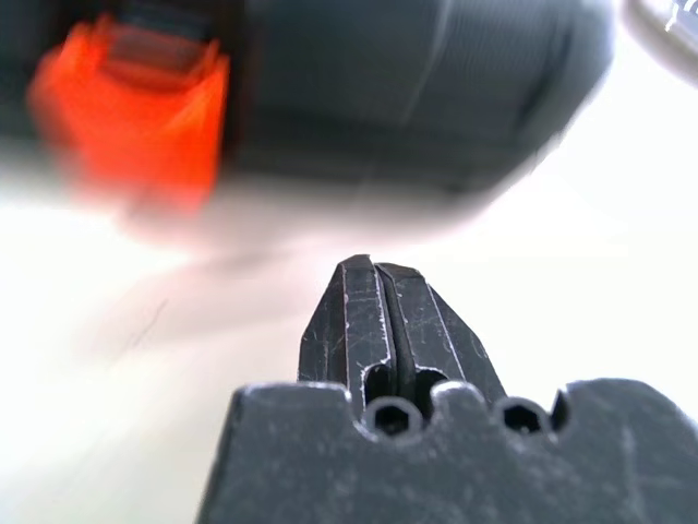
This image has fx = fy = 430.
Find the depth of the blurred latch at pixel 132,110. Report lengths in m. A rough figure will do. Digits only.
0.09
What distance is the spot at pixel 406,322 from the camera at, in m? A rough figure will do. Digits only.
0.07
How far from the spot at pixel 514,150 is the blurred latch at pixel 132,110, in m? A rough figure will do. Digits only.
0.10
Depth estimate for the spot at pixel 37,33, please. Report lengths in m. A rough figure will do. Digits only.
0.08
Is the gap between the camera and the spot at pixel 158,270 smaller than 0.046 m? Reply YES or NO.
NO
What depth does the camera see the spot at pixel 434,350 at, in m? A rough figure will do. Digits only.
0.07
